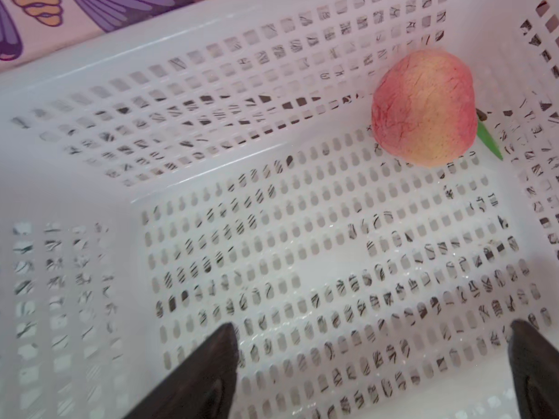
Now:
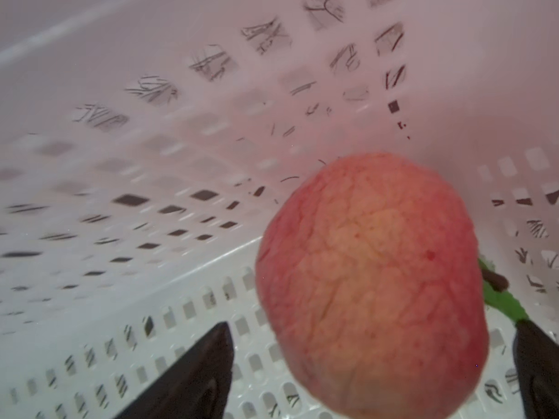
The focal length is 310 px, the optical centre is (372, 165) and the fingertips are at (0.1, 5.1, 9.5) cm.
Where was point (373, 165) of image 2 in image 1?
[431, 52]
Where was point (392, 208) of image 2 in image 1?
[439, 69]
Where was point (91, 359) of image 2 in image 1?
[250, 177]
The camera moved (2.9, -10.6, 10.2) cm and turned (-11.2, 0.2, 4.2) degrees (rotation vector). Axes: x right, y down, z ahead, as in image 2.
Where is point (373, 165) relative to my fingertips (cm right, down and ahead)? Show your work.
Same point in image 1: (431, 52)
Lens distortion: small, but non-square pixels can throw off triangulation
Estimated depth: about 8.3 cm
Right of the camera = (x - centre x) * depth / focal length = (373 - 372) * 8.3 / 310 = 0.0 cm
Down from the camera = (y - centre y) * depth / focal length = (165 - 165) * 8.3 / 310 = 0.0 cm
From the fingertips = (right, down, depth) - fingertips = (0.0, 0.0, 8.3) - (0.1, 5.1, 9.5) = (-0.1, -5.1, -1.2) cm
Would closing now pinch that exact spot? no
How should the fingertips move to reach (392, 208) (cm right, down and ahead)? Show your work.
Same point in image 1: (439, 69)
Lens distortion: small, but non-square pixels can throw off triangulation
Estimated depth: about 7.5 cm
Right of the camera = (x - centre x) * depth / focal length = (392 - 372) * 7.5 / 310 = 0.5 cm
Down from the camera = (y - centre y) * depth / focal length = (208 - 165) * 7.5 / 310 = 1.0 cm
From the fingertips = (right, down, depth) - fingertips = (0.5, 1.0, 7.5) - (0.1, 5.1, 9.5) = (0.4, -4.1, -2.0) cm
Would closing now pinch that exact spot? no
